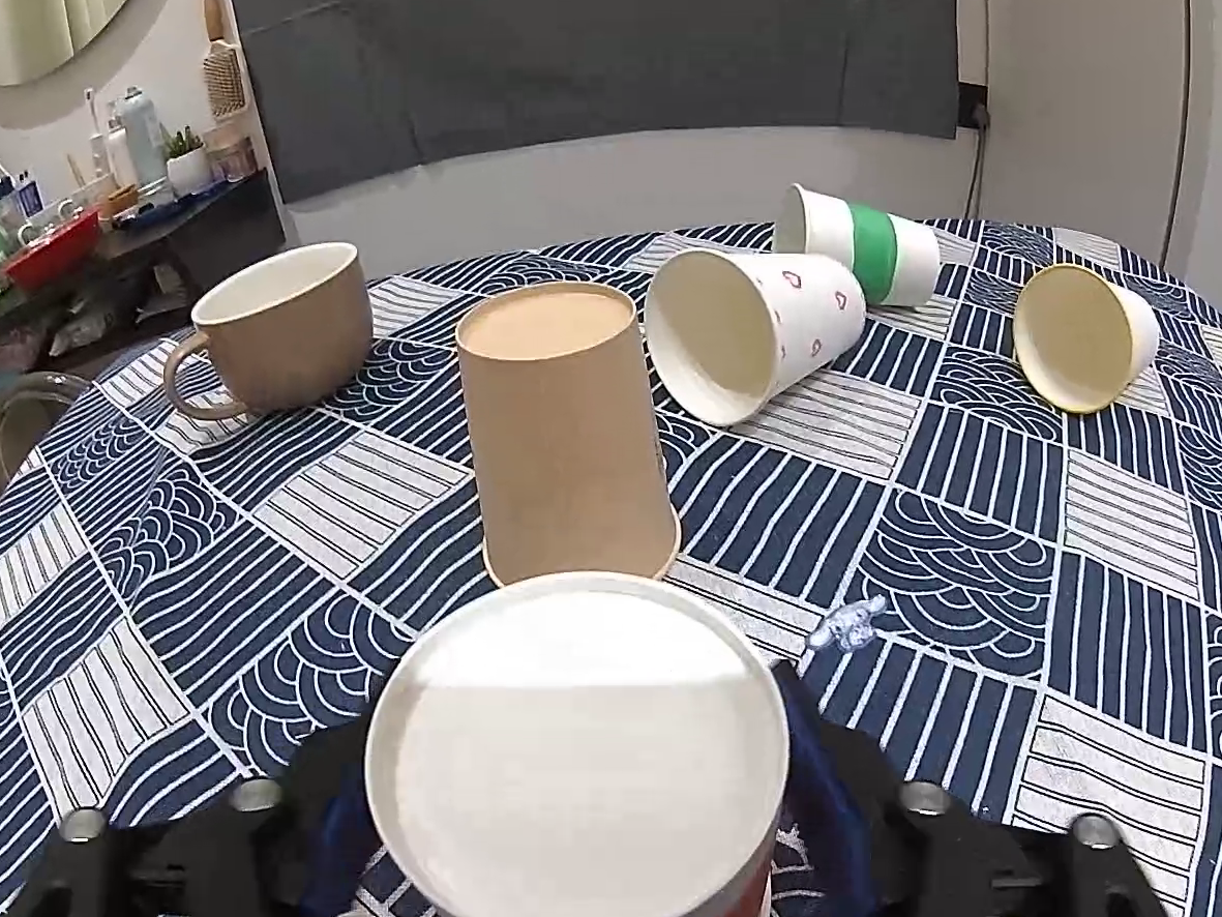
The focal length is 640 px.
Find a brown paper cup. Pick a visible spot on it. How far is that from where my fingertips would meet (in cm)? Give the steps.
Where the fingertips would meet: pixel (585, 677), depth ≈ 13.1 cm
Brown paper cup: pixel (563, 435), depth ≈ 16.9 cm
Ahead = object depth − fingertip depth = 16.9 − 13.1 = 3.8 cm
Right of the fingertips ≈ -0.6 cm
Down from the fingertips ≈ -5.5 cm
Total distance = √(ahead² + right² + down²) = √(3.8² + (-0.6)² + (-5.5)²) = 6.7 cm
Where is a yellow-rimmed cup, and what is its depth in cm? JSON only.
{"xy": [1079, 338], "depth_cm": 24.6}
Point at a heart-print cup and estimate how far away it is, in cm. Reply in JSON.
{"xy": [750, 332], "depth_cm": 24.3}
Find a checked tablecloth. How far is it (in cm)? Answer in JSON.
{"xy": [1104, 560], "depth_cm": 18.7}
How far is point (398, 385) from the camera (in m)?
0.328
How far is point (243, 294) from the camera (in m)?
0.319
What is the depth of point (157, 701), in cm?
18.5
